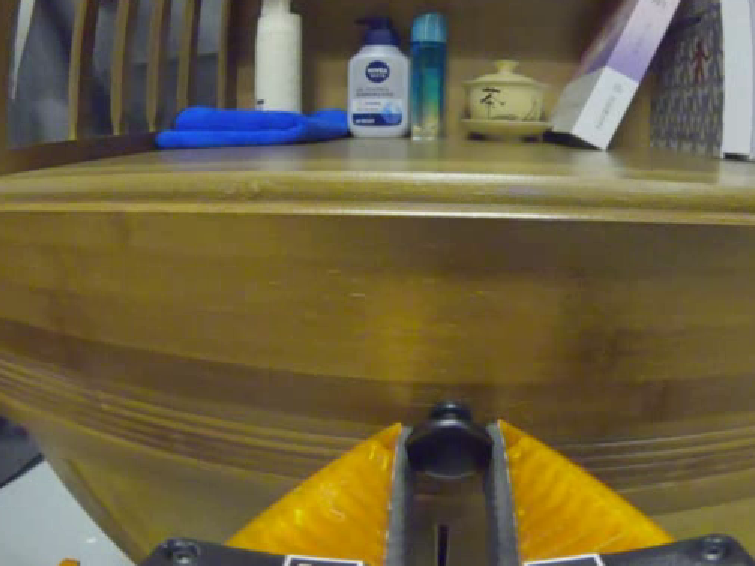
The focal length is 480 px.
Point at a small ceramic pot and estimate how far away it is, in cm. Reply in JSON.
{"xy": [500, 93], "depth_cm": 39.8}
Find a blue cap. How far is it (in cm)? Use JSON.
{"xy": [427, 30], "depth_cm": 41.8}
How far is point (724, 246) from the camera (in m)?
0.145
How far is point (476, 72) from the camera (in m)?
0.469
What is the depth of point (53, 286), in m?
0.156
